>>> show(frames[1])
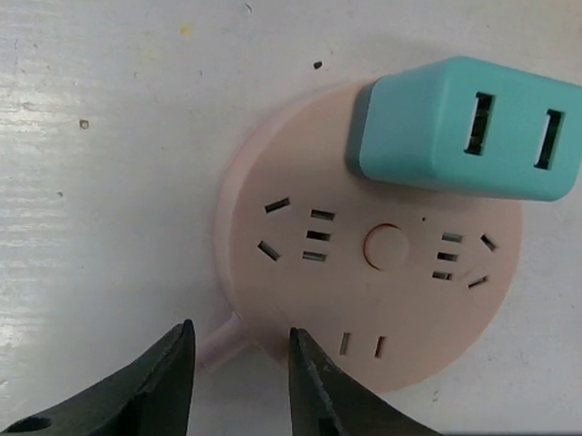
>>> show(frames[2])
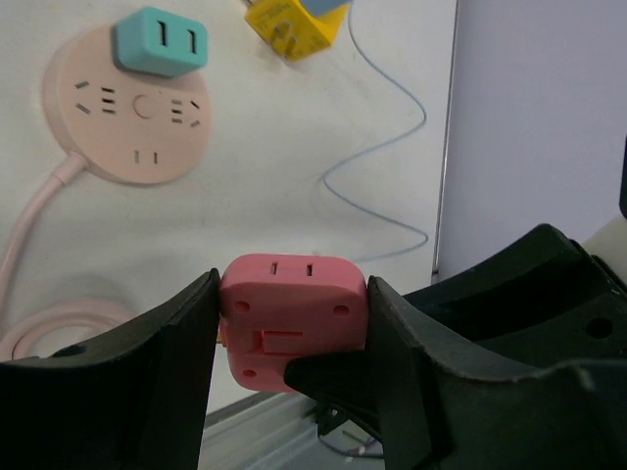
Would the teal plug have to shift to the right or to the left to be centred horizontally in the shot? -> Right.
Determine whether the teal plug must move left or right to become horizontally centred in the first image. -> Left.
